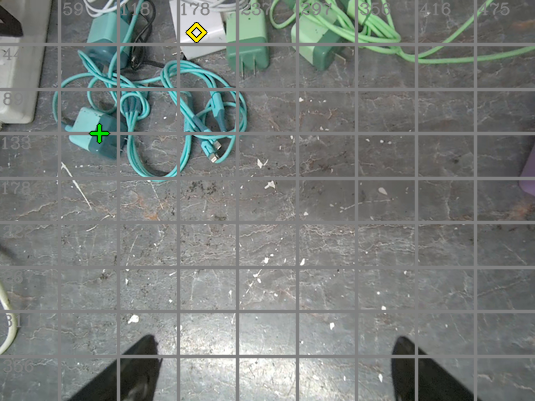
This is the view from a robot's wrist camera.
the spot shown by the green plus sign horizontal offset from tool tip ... 7.3 inches to the left
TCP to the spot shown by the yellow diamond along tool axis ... 9.2 inches
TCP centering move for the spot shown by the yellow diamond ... 3.1 inches to the left / 5.2 inches up
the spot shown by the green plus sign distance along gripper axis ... 7.8 inches
